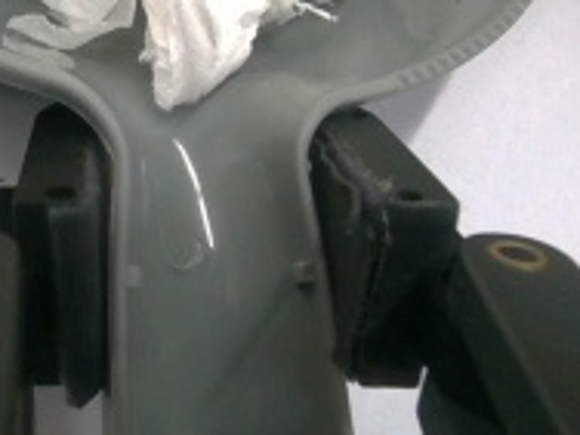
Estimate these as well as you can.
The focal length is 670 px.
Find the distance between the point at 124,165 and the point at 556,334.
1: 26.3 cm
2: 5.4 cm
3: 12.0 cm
2
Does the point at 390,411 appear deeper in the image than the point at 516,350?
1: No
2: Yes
2
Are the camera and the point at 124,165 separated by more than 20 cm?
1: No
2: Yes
1
